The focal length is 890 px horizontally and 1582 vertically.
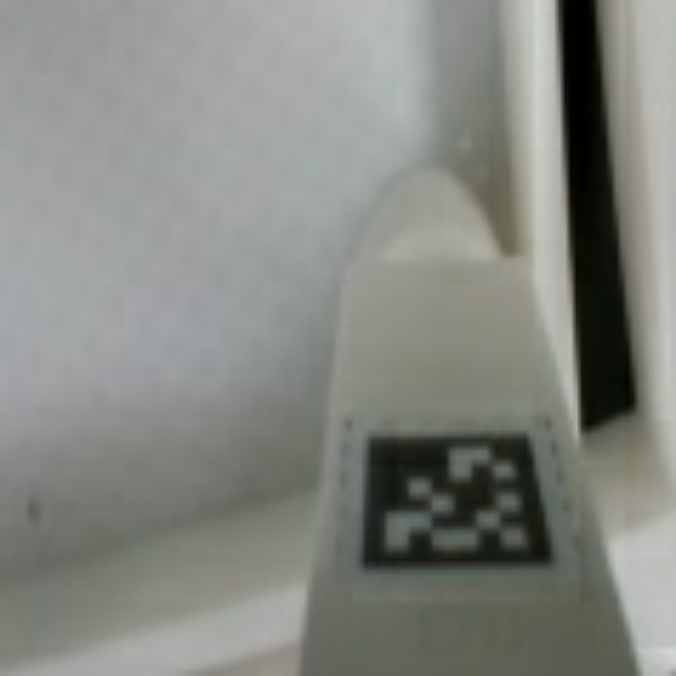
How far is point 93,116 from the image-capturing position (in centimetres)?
18.6

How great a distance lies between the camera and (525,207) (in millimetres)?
185

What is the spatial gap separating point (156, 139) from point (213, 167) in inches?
0.46

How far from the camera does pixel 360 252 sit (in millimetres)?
186

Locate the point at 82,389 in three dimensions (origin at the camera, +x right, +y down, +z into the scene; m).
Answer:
(-0.054, 0.006, 0.196)

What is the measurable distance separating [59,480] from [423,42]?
9.4 centimetres

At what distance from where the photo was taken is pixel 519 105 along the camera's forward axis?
181 mm

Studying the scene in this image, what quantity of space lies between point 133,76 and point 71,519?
0.188 feet

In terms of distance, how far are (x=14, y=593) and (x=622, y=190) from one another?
138 millimetres

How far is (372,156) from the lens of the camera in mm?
184

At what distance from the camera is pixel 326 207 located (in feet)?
0.613

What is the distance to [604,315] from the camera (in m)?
0.189

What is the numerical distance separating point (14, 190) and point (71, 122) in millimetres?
15

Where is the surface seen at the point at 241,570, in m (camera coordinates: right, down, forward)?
(-0.020, 0.027, 0.184)

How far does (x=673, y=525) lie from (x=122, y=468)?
11.5 centimetres

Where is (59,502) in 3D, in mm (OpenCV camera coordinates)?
(-60, 20, 201)

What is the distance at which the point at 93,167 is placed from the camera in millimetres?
188

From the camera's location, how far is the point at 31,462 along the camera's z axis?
199mm
